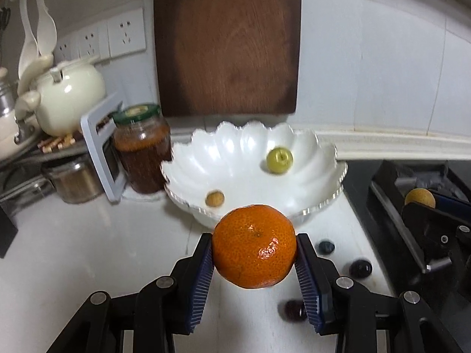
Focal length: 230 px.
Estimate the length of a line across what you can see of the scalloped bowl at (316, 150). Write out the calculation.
True size ≈ 27.0 cm
Edge pixels: (163, 178), (347, 169)
Size in pixels = √((347 − 163)² + (178 − 169)²) = 184 px
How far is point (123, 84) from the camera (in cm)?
40.8
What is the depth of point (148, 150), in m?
0.335
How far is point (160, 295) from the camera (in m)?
0.069
